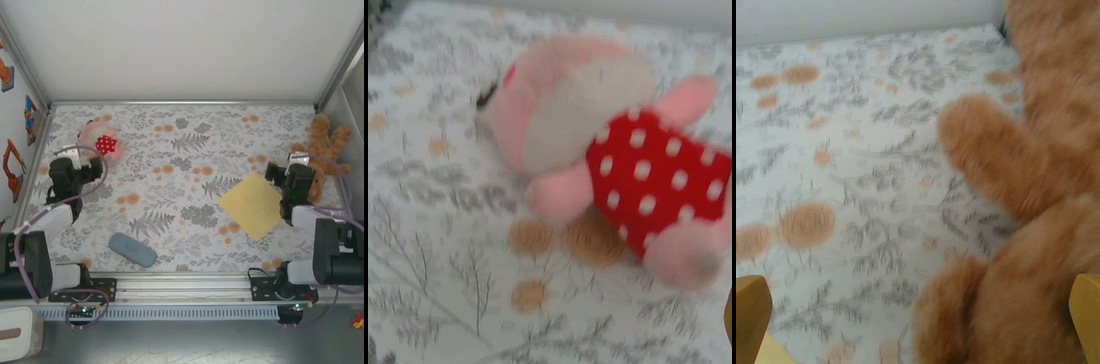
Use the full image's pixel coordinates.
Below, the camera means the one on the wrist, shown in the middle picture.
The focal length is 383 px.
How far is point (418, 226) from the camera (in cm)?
25.2
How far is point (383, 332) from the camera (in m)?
0.208
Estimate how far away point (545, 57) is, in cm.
23.9
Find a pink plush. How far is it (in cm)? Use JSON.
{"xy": [616, 161], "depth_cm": 21.7}
